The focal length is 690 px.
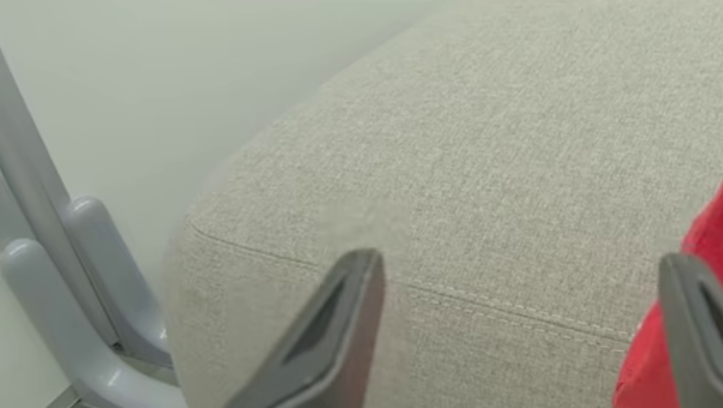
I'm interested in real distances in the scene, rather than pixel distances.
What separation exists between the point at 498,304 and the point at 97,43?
493 millimetres

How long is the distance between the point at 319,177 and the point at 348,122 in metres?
0.056

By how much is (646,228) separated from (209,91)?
1.878ft

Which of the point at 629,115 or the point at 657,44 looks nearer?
the point at 629,115

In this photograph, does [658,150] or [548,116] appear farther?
[548,116]

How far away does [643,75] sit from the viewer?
1.403 ft

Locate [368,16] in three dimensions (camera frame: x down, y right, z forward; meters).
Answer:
(-0.266, 0.014, 1.012)

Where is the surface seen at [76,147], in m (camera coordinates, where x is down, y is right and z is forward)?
(-0.049, -0.247, 0.672)

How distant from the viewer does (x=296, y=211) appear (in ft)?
1.347

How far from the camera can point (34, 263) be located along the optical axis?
2.100ft

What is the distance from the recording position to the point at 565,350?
30.4 cm

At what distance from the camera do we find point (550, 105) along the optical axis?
421 mm

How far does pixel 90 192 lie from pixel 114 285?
89 millimetres

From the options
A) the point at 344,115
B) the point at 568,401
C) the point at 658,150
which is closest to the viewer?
the point at 568,401

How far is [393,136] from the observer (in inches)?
17.03

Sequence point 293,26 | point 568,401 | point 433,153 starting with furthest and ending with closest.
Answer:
1. point 293,26
2. point 433,153
3. point 568,401

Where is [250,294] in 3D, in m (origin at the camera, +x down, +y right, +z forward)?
(0.051, -0.060, 0.407)

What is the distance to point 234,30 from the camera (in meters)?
0.805

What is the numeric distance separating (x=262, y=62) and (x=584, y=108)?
51.5 cm

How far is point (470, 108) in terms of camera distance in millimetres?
440

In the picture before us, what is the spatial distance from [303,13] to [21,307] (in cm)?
46.2

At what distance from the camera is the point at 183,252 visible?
17.65 inches
